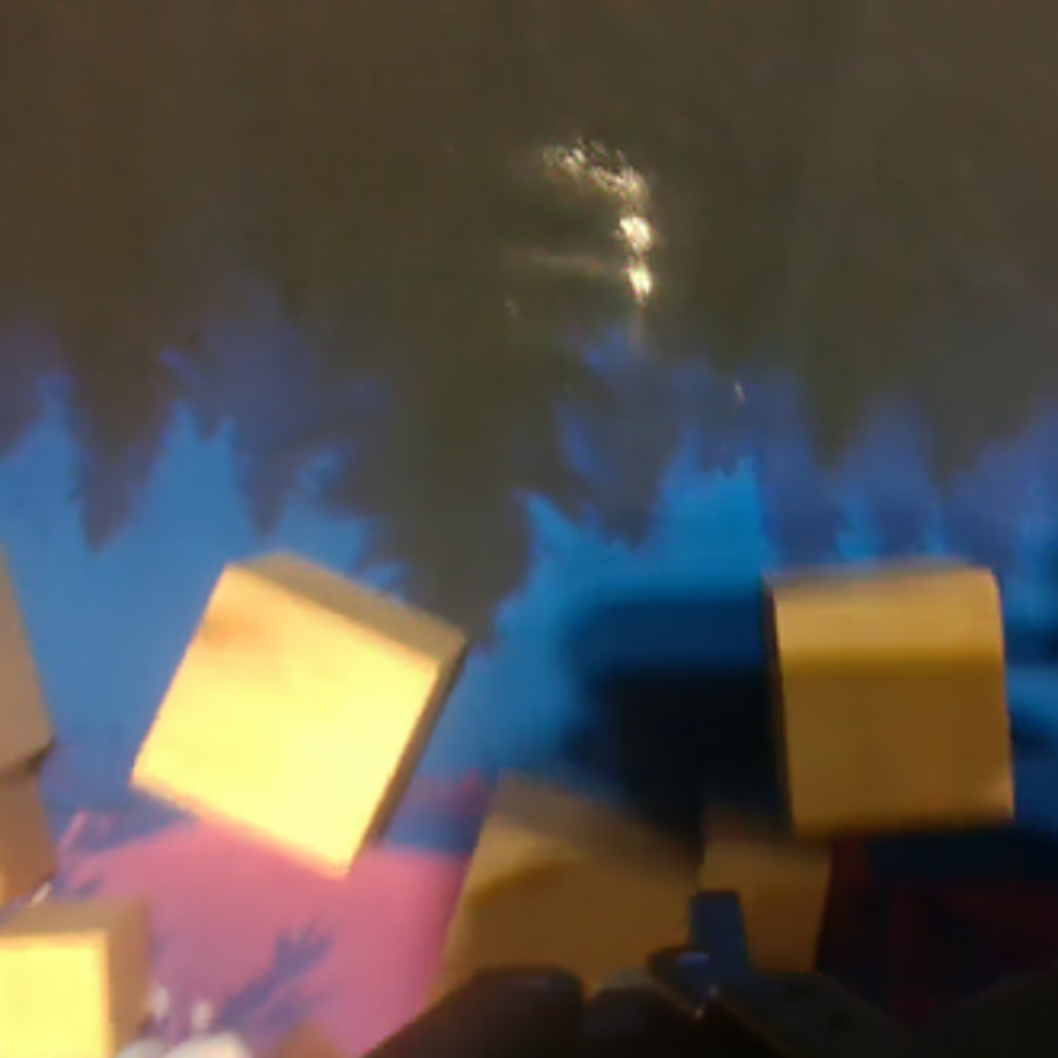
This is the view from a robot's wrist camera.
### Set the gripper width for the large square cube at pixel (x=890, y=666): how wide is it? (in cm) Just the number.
4.9

